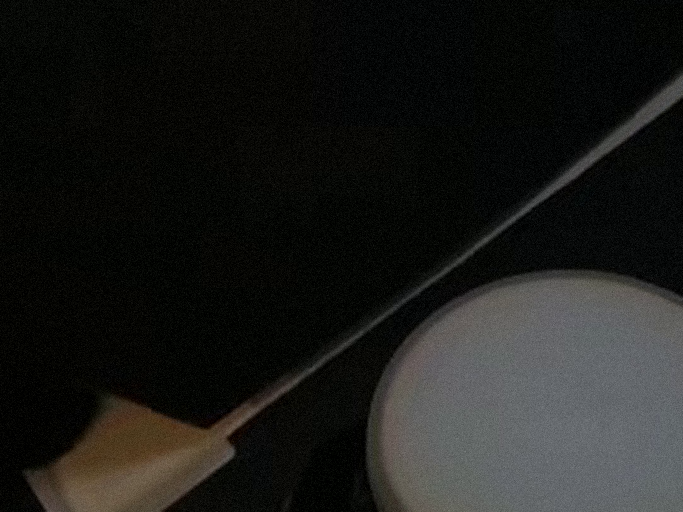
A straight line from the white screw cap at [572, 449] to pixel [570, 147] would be twenty-two inches long.
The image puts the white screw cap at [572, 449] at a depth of three inches.
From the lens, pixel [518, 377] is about three inches away.
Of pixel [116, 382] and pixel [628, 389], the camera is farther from pixel [116, 382].
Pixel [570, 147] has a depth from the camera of twenty-four inches.
